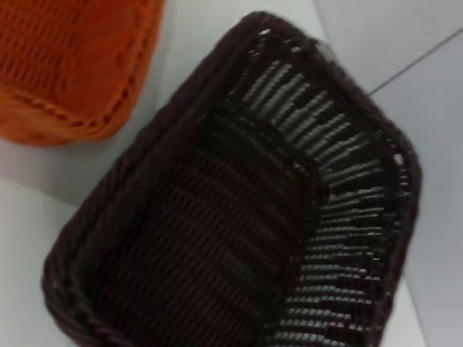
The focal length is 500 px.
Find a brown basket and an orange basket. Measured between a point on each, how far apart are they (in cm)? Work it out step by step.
Brown basket: at (241, 229), depth ~ 41.1 cm
Orange basket: at (51, 66), depth ~ 37.3 cm
Offset in the image plane ~ 19.1 cm
Depth offset = 41.1 - 37.3 = 3.8 cm
Straight-line distance = sqrt(offset in the image plane**2 + depth offset**2) = sqrt(19.1**2 + 3.8**2) = 19.5 cm
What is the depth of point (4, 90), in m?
0.258
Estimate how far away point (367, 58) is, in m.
0.542
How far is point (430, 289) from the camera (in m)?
0.494
